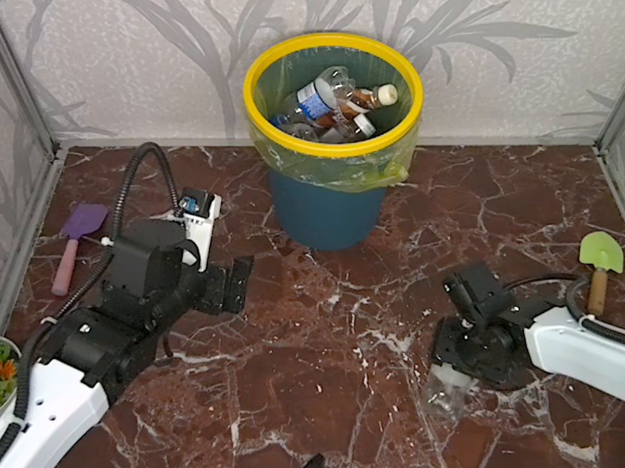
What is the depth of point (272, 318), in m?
0.98
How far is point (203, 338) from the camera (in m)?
0.96
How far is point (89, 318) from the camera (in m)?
0.55
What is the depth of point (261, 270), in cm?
103.7
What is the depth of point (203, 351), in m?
0.94
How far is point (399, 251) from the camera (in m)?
1.07
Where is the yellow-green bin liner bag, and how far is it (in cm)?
(339, 130), 99.2 cm
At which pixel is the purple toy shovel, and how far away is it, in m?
(81, 218), 1.093 m
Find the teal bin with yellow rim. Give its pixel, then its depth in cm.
(332, 136), 99.8 cm
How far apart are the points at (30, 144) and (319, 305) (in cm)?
71.0
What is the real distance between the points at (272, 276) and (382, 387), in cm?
26.9
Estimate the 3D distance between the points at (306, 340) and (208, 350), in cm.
15.9
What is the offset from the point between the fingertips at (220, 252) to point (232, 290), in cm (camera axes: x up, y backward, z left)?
-3.7, 8.4, -2.6
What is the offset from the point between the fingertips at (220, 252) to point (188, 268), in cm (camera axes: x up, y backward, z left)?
-0.7, 11.2, 2.1
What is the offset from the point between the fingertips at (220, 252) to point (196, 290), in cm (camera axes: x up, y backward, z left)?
-3.2, 11.8, 1.1
